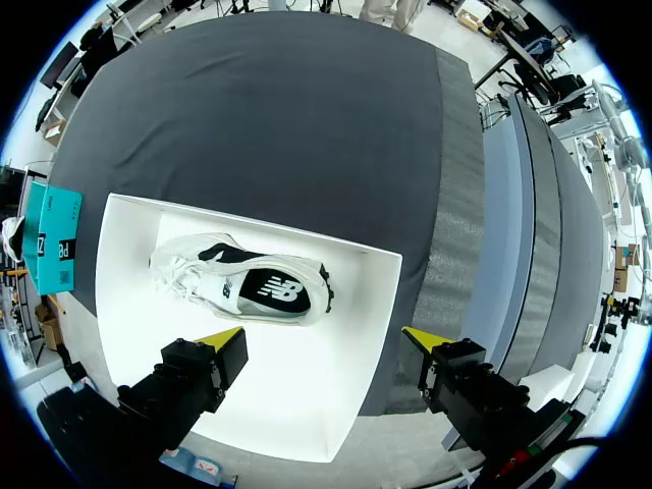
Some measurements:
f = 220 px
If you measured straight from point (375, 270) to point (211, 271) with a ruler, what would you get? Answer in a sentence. Measured in 3D, the distance from point (375, 270) to point (211, 271) is 20.0 centimetres.
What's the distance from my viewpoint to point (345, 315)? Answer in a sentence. Point (345, 315) appears at a camera distance of 33.0 centimetres.
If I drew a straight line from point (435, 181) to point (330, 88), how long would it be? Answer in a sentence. The distance separating point (435, 181) and point (330, 88) is roughly 27.0 centimetres.
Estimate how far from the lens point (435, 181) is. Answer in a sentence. Point (435, 181) appears at a camera distance of 34.5 centimetres.
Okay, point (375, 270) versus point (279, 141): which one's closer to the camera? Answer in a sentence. When point (375, 270) and point (279, 141) are compared by distance to the camera, the closer is point (375, 270).
